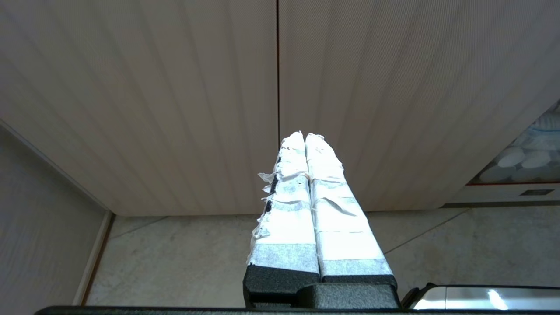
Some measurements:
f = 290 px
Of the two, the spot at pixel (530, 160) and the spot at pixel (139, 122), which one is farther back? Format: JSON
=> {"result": "spot at pixel (530, 160)"}
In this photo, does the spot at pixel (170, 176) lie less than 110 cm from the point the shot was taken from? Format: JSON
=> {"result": true}
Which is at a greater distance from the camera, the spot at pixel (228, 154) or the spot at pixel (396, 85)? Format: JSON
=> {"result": "spot at pixel (228, 154)"}
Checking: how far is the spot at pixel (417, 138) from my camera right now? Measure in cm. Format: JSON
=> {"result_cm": 49.5}
